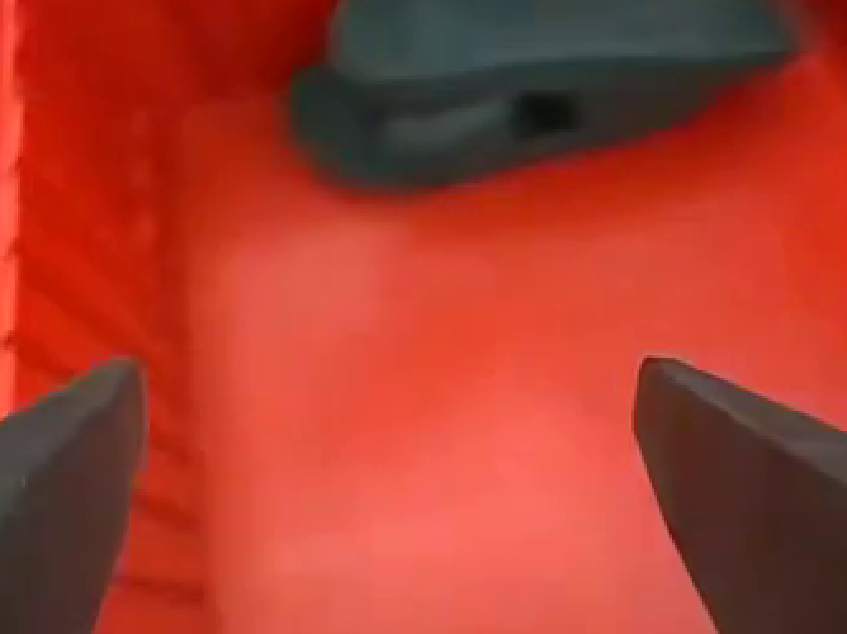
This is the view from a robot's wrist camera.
pointing at the black slide at (536, 46): required horizontal and vertical move
A rough figure will do.
right by 4 inches / up by 0 inches
how far do I still have to push forward to be even with the black slide at (536, 46)
A rough figure will do.
about 12 inches
